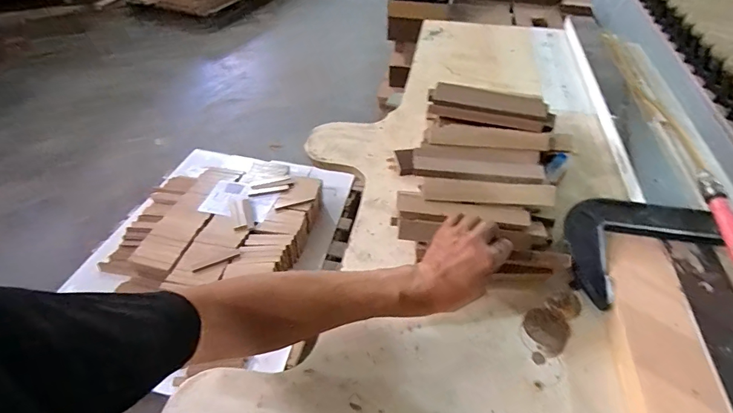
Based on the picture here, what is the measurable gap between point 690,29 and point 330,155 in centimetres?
176.8

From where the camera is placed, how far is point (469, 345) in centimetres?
50.0

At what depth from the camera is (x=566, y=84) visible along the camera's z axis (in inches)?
38.52

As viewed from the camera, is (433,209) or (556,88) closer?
(433,209)

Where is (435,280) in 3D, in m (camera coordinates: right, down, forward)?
(0.076, 0.081, 0.461)

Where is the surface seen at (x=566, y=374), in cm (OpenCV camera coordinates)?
(22.8, 19.1, 47.3)

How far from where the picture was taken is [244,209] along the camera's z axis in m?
1.829

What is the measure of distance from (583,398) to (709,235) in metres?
0.300

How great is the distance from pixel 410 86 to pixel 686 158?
0.575 meters

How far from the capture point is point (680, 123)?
91.2 centimetres

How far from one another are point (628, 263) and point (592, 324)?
10.4 cm

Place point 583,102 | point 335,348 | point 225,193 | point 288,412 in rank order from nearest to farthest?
point 288,412 → point 335,348 → point 583,102 → point 225,193

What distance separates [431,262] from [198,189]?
5.520 ft

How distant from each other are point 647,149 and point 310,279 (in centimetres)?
68.4

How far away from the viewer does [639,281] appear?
1.750 ft

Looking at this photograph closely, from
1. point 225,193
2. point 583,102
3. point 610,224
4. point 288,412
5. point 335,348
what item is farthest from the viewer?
point 225,193

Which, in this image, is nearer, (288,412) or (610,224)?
(288,412)

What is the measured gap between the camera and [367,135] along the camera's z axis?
829 mm

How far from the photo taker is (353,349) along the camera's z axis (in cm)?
49.5

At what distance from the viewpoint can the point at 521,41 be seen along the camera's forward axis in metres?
1.170

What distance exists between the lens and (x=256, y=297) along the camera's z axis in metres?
0.417

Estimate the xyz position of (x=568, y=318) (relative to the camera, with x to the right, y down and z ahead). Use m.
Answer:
(0.256, 0.142, 0.528)
